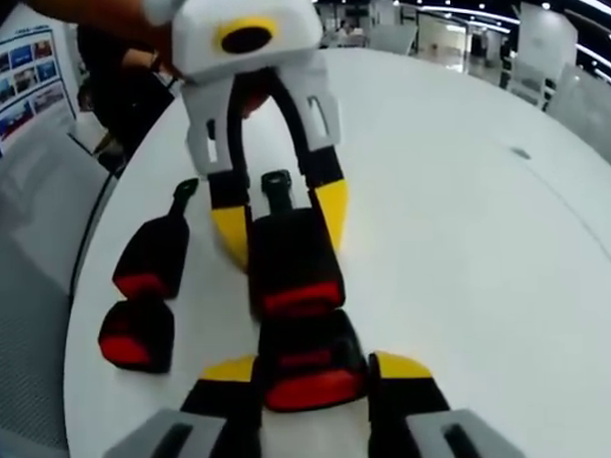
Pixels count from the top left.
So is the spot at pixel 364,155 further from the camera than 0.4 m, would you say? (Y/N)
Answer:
N
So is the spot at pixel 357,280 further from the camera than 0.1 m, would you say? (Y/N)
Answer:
Y
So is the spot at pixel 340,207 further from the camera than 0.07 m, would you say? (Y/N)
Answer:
Y
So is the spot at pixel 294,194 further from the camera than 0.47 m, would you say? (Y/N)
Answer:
N
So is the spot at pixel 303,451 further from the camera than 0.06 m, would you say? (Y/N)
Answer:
Y
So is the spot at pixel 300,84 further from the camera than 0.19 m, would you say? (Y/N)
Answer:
N
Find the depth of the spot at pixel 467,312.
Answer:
About 0.127 m
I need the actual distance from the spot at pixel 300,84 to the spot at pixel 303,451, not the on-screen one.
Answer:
About 0.201 m
